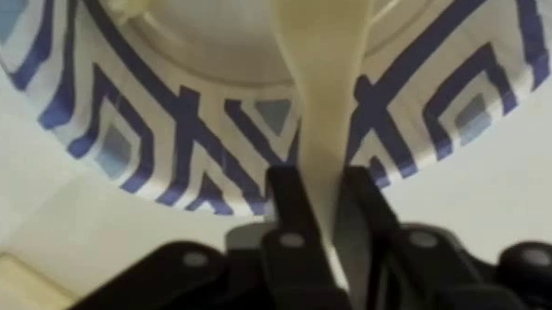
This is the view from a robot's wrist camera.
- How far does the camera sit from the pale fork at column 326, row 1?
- 0.170 m
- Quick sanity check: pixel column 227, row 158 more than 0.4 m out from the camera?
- No
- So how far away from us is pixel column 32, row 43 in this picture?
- 0.128 m
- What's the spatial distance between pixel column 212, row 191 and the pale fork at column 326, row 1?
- 0.055 m
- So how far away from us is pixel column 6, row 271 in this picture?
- 0.218 m
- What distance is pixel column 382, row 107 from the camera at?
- 0.190 m
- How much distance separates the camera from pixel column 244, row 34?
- 0.182 m
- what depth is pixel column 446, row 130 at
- 0.184 m
